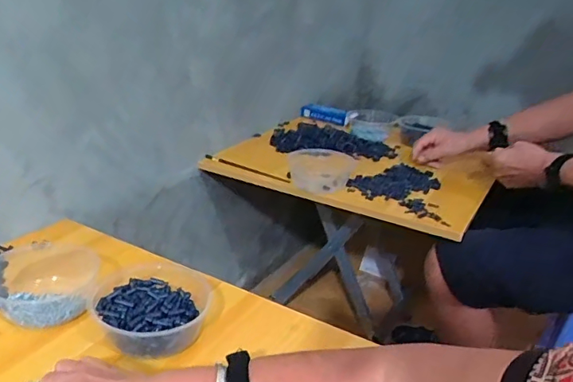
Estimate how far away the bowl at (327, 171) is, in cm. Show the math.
Edge pixels: (288, 165), (357, 165)
Actual span ≈ 14.8 cm
Span in pixels = 357 − 288 = 69 px
Focal length ≈ 500 px
Distance = focal length × actual span / span in pixels = 500 × 14.8 / 69 = 107.2 cm
